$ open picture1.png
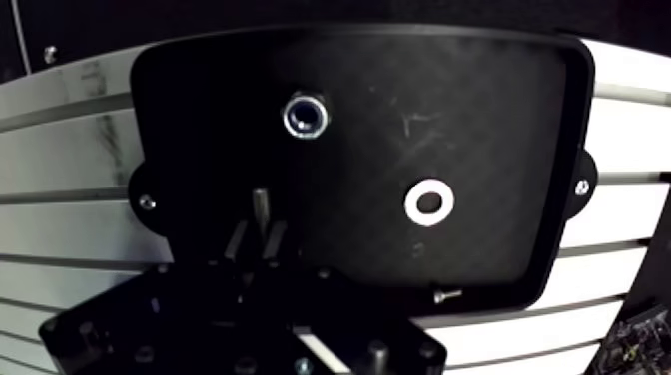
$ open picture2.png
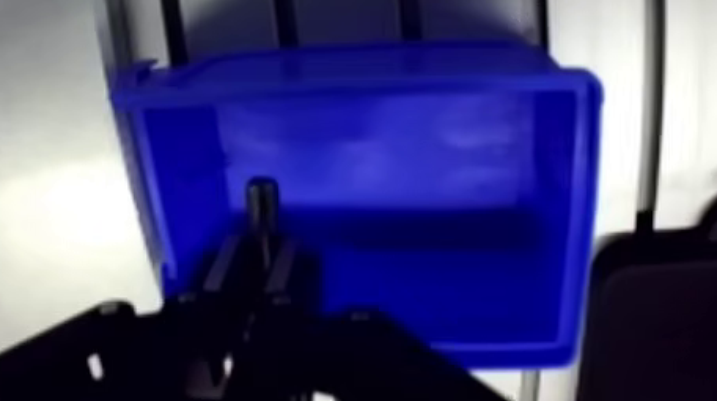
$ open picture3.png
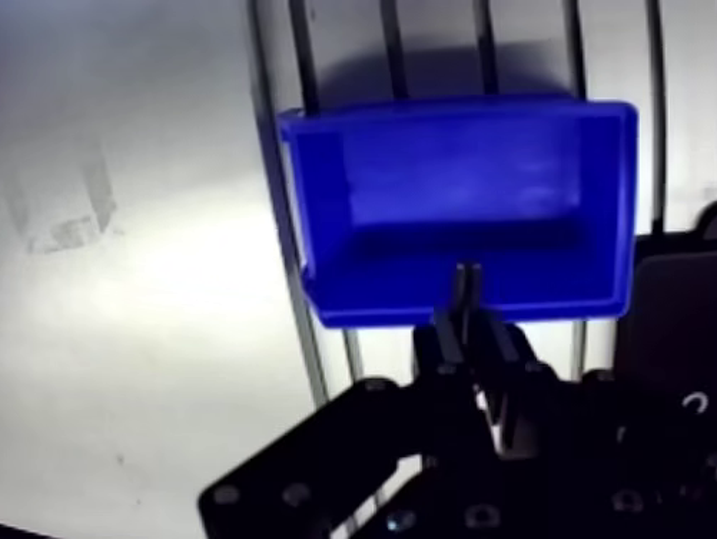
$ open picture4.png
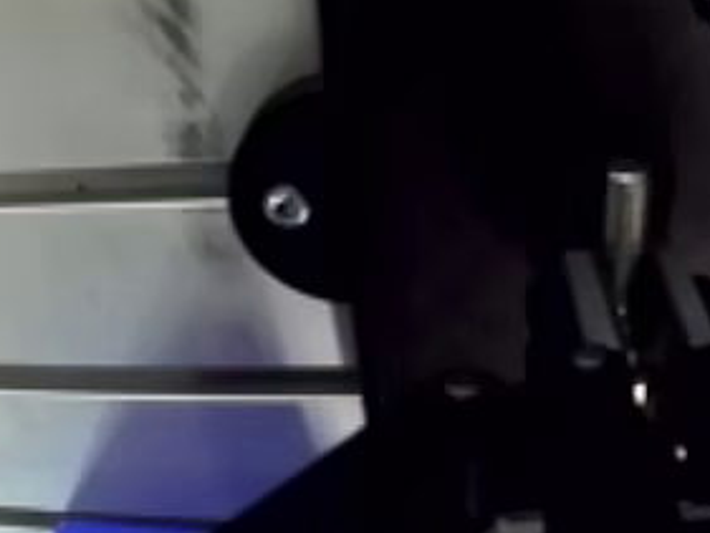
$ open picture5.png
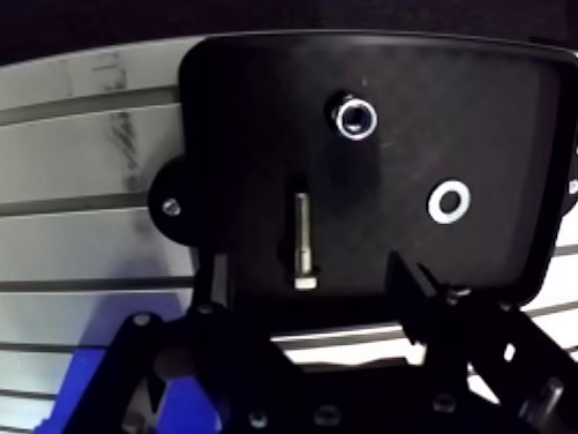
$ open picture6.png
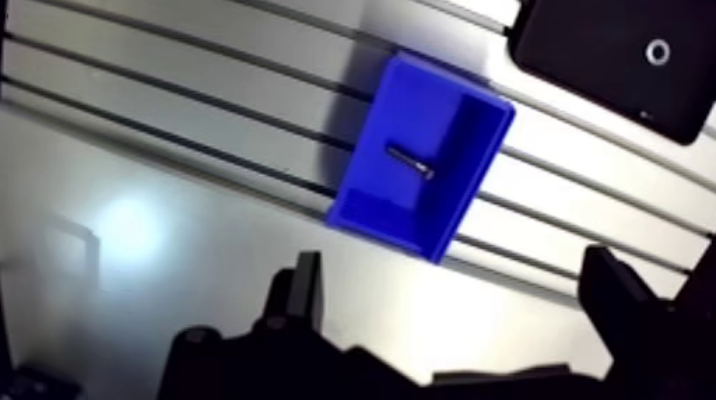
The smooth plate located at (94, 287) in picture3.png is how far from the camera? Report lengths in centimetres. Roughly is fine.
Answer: 36 cm
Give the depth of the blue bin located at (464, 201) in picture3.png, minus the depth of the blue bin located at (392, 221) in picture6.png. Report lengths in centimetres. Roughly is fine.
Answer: -18 cm
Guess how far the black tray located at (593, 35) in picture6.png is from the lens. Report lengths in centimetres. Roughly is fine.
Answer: 41 cm
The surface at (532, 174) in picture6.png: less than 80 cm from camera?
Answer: yes
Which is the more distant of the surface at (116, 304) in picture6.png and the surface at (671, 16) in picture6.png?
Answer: the surface at (116, 304) in picture6.png
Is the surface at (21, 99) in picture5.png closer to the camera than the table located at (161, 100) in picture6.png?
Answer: yes
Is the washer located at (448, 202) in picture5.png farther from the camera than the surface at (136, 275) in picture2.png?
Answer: no
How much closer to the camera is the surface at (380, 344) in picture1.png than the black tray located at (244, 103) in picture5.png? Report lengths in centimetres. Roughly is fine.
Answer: 9 cm
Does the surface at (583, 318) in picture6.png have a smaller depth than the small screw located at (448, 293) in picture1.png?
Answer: no
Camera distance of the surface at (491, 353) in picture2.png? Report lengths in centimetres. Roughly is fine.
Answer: 20 cm
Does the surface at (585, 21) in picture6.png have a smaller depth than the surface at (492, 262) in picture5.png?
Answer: no
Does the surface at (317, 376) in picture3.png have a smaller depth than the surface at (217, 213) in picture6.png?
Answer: yes
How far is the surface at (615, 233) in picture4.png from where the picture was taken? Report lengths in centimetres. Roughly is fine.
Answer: 17 cm
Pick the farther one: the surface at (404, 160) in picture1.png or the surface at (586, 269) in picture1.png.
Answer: the surface at (586, 269) in picture1.png
